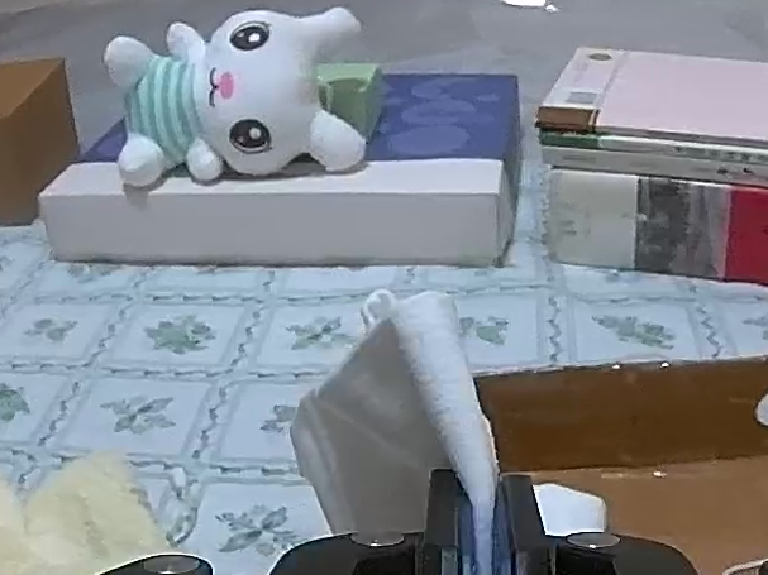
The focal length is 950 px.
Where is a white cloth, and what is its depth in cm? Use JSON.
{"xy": [399, 413], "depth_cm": 14.4}
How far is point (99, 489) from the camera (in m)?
0.408
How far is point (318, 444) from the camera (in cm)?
16.8
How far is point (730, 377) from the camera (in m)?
0.454
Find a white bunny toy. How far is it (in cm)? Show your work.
Pixel: (229, 100)
Opposite edges: (229, 17), (243, 175)
Span in the image = √((243 - 229)² + (175 - 17)²) = 159 px
Actual span ≈ 11.6 cm
Distance from the camera = focal length × actual span / span in the image = 950 × 11.6 / 159 = 69.3 cm
